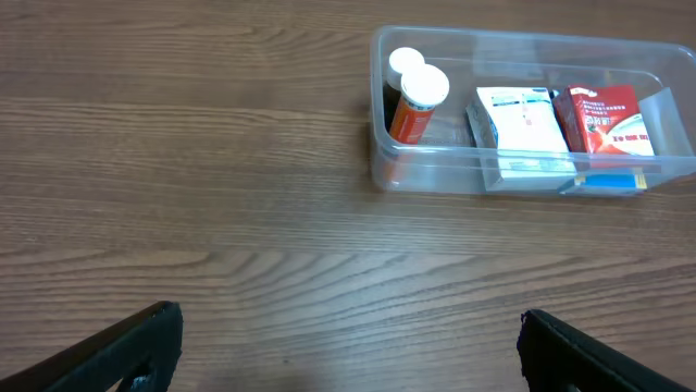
Question: In this wrist-cam shot, is the container at x=486, y=59 right of the fingers? Reply YES or NO.
Answer: YES

Question: how far ahead along the gripper direction is the container at x=486, y=59
[centimetres]
Answer: 30.6

Question: To center the gripper's aim on the container at x=486, y=59, which vertical direction in the camera picture?
Answer: up

